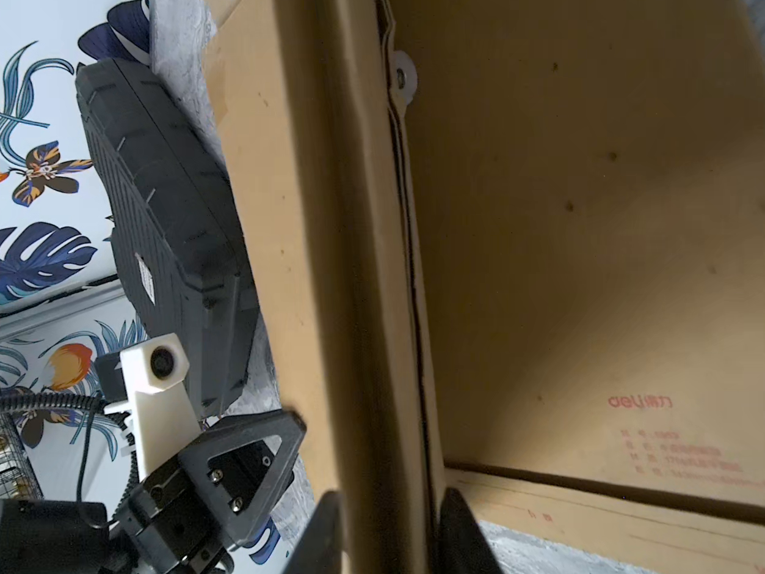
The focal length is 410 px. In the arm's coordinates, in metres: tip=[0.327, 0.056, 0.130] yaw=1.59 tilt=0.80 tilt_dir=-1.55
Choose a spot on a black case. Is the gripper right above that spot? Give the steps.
Black case: at (181, 259)
Spot straight below the gripper: (605, 315)
Gap right in the picture ~ -0.315 m
Gap up in the picture ~ -0.055 m, ignoring height (the point only appears above the landing spot because of the viewpoint)
Picture right, in the arm's axes = (cos(yaw), sin(yaw)) = (cos(1.59), sin(1.59)) = (-0.019, 1.000)
Picture up, in the arm's axes = (-sin(yaw), cos(yaw)) = (-1.000, -0.019)
Move = gap right * picture right + gap up * picture up = -0.315 * (-0.019, 1.000) + (-0.055) * (-1.000, -0.019) = (0.061, -0.314) m
Target = tip + move = (0.327, 0.056) + (0.061, -0.314) = (0.388, -0.258) m
Length of the move = sqrt(0.061**2 + (-0.314)**2) = 0.320 m
Lined up (within 0.02 m)? 0.320 >= 0.02, so no
